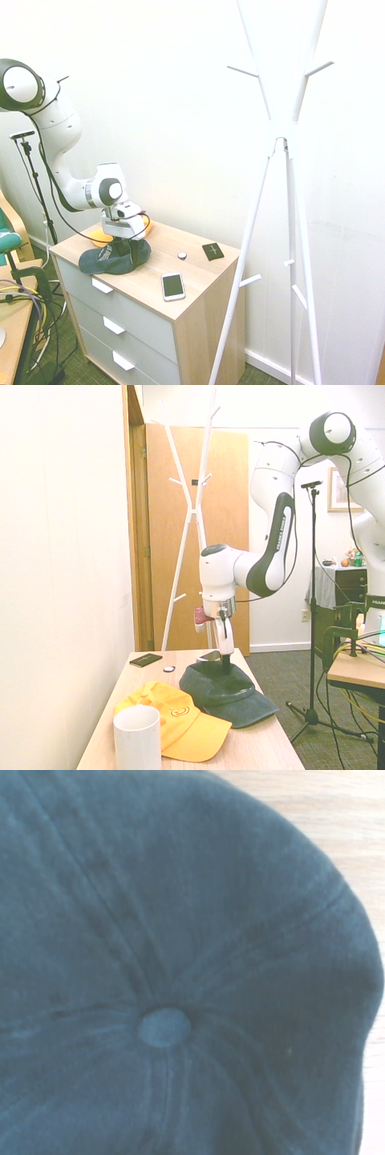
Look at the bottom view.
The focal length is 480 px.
Seen from the camera, point (372, 1143) lies at a depth of 7.6 in.
The estimated depth of point (298, 805) from the camera is 7.1 in.
Point (362, 909) sits 7.1 in from the camera.
Going straight from point (372, 1143) to point (362, 909) covers 3.6 in.
A string stretched from point (360, 804) to point (366, 887) would measure 1.2 in.
The distance from the camera to point (366, 887) is 7.4 in.
The camera's distance to point (360, 804) comes out to 7.3 in.
The distance between the lens and point (298, 786) is 7.1 in.
